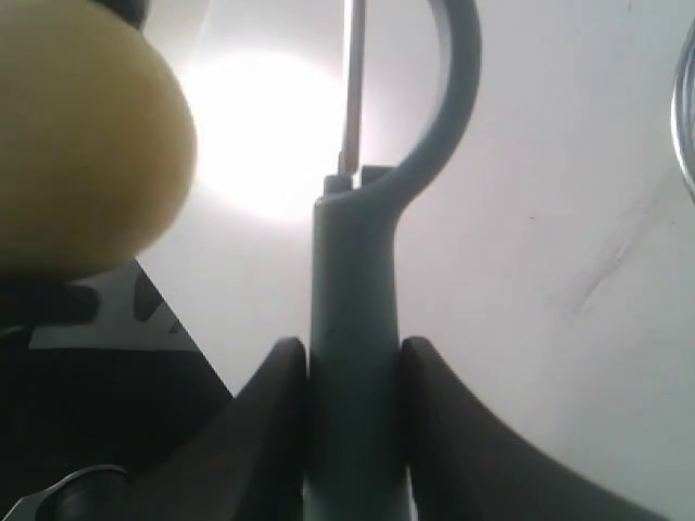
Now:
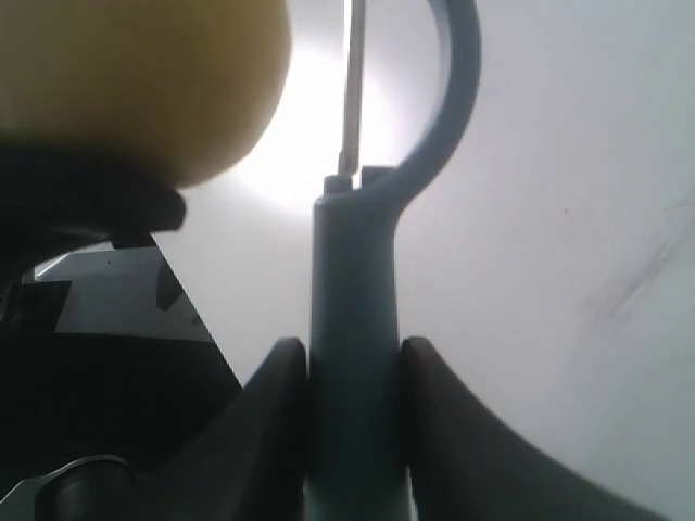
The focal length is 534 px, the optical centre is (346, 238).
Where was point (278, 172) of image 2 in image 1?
[257, 182]
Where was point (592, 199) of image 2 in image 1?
[556, 205]
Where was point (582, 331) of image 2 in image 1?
[551, 325]
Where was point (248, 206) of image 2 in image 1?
[228, 216]
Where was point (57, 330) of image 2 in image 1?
[31, 345]
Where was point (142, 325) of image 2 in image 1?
[120, 336]
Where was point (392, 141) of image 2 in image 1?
[369, 152]
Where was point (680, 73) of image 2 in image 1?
[629, 90]
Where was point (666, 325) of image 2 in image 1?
[624, 317]
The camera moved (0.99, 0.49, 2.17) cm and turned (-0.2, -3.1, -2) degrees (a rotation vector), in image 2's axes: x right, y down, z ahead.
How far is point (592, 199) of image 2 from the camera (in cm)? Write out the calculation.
In image 1: (556, 205)
Lens distortion: small
Without the rotation = (556, 205) rotated by (0.2, 3.1, 2) degrees = (591, 210)
Shift in y = 210 − 199 = 11 px
Pixels from centre = 210 − 238 = -28 px
Depth = (focal length × move down − pixels from centre × move ahead) ÷ shift = (534 × 0.49 − (-28) × 2.17) ÷ 11 = (261.66 − (-60.76)) ÷ 11 = 322.42 ÷ 11 = 29.3 cm
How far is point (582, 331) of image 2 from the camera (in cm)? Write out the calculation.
In image 1: (551, 325)
Lens distortion: small
Without the rotation = (551, 325) rotated by (0.2, 3.1, 2) degrees = (582, 333)
Shift in y = 333 − 331 = 2 px, too small to triangulate
Depth by eye ≈ 27.3 cm
